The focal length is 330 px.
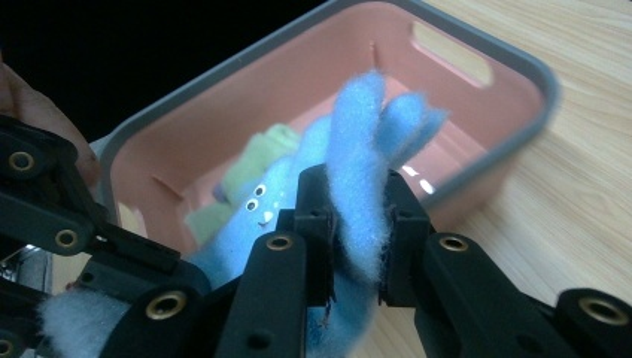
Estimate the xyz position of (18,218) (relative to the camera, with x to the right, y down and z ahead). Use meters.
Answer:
(-0.079, 0.011, 0.085)

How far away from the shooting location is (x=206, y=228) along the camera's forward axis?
0.890 ft

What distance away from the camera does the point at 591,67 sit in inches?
10.78

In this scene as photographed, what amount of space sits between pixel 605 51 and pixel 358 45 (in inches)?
8.37

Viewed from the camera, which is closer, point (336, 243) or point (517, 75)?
point (336, 243)

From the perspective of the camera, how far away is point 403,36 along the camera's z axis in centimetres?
27.0

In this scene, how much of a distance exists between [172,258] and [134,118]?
0.661 ft

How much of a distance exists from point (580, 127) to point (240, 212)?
0.271 m

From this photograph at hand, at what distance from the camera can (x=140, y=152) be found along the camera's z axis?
0.879 ft

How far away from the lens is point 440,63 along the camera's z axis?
25.0 cm

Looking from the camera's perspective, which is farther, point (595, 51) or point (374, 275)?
point (595, 51)

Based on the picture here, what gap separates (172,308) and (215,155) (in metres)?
0.266

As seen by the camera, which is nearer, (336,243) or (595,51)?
(336,243)

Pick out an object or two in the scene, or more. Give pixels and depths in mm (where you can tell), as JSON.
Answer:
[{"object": "glove", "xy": [358, 149]}, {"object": "pink bin", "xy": [522, 82], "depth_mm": 191}]

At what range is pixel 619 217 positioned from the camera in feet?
0.680

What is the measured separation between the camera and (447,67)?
244mm

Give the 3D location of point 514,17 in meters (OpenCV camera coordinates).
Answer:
(0.204, -0.165, 0.329)

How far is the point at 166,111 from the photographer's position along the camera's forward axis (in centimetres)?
26.1
